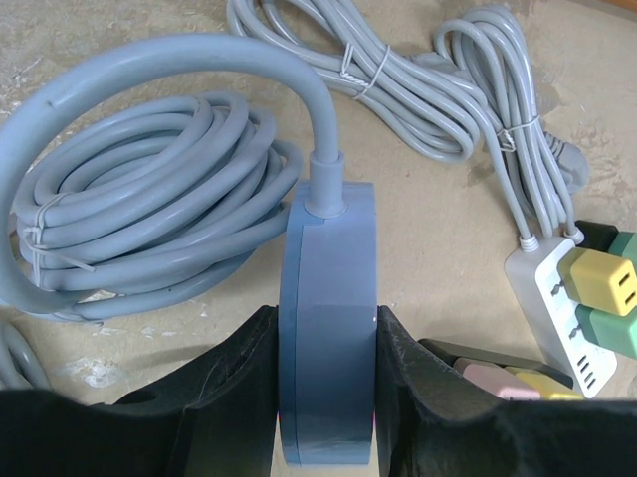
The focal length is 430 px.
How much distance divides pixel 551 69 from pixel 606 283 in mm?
173

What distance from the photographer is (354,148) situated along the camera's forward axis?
27.0 centimetres

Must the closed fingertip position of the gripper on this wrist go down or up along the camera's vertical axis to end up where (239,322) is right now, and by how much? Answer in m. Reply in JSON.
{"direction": "down", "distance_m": 0.024}

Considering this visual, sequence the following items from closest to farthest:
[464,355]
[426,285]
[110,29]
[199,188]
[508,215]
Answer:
[199,188]
[110,29]
[464,355]
[426,285]
[508,215]

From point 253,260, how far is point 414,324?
0.432 ft

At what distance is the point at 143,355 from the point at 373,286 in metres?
0.169

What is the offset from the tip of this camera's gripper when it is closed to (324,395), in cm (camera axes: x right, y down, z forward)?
(-0.2, 1.9, -2.5)

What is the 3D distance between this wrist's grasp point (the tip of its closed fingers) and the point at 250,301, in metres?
0.120

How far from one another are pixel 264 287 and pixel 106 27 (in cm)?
15.6

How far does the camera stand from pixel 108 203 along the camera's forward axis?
0.446ft

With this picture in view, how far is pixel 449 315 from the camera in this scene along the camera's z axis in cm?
32.2

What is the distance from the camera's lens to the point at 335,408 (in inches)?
4.86

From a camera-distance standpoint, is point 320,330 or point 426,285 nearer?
point 320,330

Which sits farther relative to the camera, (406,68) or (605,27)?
(605,27)

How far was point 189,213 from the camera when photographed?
140 millimetres

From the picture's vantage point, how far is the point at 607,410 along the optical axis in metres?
0.031

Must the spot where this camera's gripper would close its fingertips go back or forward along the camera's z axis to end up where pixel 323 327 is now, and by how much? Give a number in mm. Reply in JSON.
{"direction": "back", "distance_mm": 27}

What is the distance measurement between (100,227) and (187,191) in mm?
28

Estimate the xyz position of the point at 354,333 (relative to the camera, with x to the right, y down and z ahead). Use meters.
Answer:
(0.011, 0.027, 0.121)

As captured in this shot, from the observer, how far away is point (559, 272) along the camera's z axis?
31.7 cm

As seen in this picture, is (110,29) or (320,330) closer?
(320,330)

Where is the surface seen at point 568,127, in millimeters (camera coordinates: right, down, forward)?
(210, -93, 343)

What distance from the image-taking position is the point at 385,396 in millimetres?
99

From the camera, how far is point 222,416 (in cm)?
7.6

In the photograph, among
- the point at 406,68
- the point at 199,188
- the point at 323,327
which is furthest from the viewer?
the point at 406,68

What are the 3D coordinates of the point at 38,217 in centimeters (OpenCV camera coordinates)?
(-8.5, -0.6, 13.5)

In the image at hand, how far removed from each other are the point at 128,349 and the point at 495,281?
0.870ft
